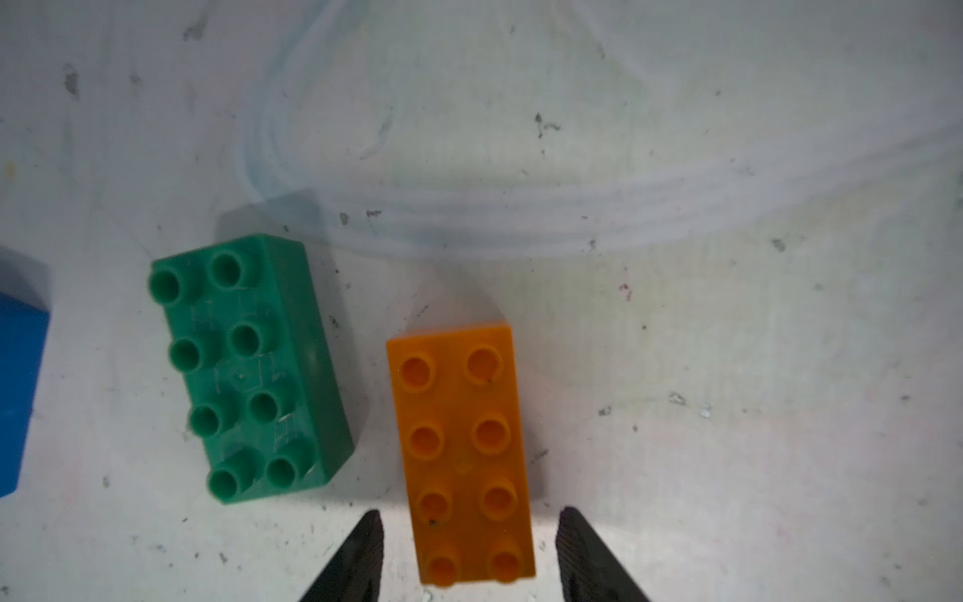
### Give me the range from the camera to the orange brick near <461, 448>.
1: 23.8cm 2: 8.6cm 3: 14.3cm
2

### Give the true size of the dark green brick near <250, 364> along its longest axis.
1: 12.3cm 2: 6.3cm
2

